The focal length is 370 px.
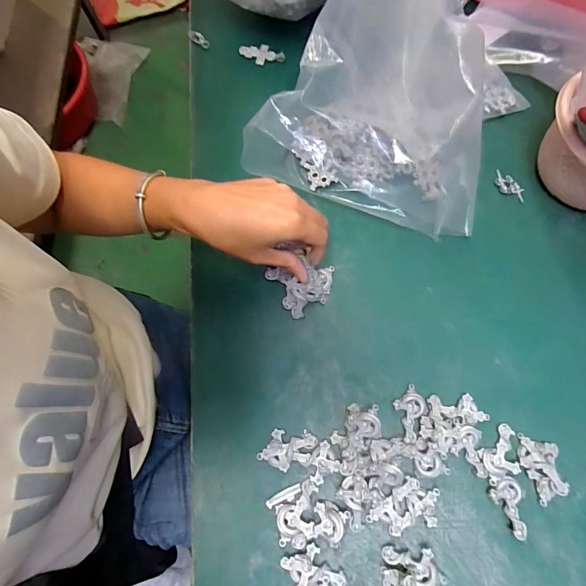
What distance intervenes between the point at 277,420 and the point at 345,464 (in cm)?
7.0

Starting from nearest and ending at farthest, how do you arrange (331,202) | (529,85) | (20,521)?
(20,521), (331,202), (529,85)

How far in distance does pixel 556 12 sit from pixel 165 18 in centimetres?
163.4

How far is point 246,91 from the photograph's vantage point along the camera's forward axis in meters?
0.510

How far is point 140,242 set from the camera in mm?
1186

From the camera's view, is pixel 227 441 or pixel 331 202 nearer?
pixel 227 441

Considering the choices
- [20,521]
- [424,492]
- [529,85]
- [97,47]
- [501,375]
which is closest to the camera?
[20,521]

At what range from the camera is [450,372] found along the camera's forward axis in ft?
1.170

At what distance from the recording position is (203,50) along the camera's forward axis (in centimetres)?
48.9

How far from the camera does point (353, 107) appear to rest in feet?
1.248

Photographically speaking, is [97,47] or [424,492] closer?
[424,492]

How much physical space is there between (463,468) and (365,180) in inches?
11.86

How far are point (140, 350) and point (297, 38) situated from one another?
1.444ft

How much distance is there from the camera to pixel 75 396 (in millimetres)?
275

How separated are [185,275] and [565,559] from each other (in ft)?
3.643

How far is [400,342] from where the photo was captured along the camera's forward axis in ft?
1.207

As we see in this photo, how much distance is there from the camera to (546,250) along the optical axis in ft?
1.303

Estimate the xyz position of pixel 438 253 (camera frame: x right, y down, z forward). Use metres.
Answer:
(0.158, -0.043, 0.396)

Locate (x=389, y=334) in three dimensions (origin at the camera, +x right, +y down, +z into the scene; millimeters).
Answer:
(98, 41, 371)

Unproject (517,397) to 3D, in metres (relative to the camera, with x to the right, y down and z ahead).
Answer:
(0.212, 0.098, 0.346)

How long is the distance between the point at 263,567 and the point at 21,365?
240 mm

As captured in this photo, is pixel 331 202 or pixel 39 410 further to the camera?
pixel 331 202

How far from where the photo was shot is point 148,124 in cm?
133.7
